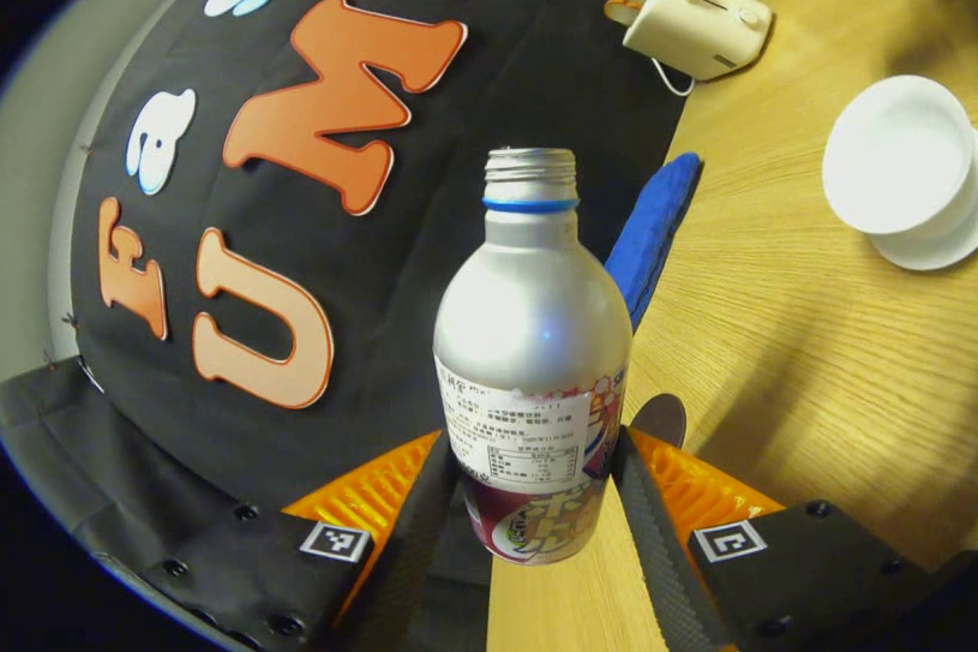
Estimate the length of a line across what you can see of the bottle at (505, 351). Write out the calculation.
True span ≈ 5.3 cm
Edge pixels: (434, 342), (625, 368)
Span in the image = √((625 - 434)² + (368 - 342)²) = 193 px
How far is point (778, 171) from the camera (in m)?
0.244
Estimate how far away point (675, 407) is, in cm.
24.9
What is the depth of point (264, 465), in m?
0.508
